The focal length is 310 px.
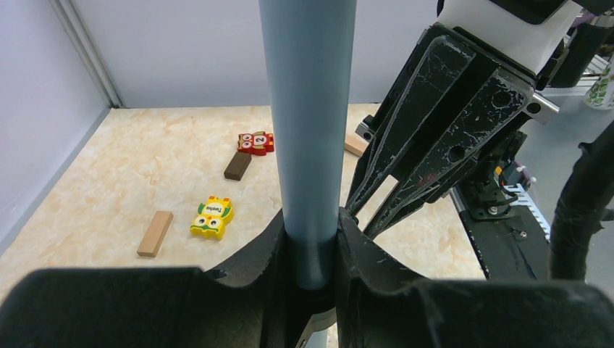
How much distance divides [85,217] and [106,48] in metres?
0.404

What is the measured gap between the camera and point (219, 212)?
49.4 cm

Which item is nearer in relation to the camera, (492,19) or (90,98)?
(492,19)

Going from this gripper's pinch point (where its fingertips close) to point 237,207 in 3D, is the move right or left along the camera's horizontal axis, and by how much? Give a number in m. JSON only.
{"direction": "left", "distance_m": 0.124}

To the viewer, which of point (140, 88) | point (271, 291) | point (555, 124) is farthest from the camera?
point (140, 88)

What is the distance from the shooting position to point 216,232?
1.536ft

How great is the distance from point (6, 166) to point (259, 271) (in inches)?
25.65

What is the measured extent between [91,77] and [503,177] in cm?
89.5

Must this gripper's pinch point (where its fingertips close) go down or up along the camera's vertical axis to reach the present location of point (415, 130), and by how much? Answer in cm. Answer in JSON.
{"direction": "up", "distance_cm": 4.3}

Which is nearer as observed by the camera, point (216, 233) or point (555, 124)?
point (216, 233)

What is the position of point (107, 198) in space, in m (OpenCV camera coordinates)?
(-0.355, 0.042, 0.538)

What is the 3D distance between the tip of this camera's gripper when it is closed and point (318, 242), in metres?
0.046

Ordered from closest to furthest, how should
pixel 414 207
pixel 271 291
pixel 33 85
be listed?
1. pixel 271 291
2. pixel 414 207
3. pixel 33 85

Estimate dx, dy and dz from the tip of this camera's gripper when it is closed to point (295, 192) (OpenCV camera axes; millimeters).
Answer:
(-5, -14, -61)

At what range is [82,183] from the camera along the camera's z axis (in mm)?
562

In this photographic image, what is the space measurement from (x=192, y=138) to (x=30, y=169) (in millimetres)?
278

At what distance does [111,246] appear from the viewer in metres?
0.469

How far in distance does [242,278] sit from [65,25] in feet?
2.680

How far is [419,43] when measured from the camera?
16.7 centimetres

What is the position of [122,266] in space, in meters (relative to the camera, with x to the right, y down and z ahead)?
(-0.275, 0.133, 0.448)

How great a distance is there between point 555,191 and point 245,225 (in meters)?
0.533

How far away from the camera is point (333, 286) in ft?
0.394

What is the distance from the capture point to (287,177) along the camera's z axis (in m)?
0.086

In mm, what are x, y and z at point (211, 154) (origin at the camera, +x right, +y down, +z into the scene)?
(-199, -38, 616)

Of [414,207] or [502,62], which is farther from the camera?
[414,207]

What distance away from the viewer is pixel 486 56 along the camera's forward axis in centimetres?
15.3

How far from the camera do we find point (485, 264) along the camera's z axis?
444 millimetres
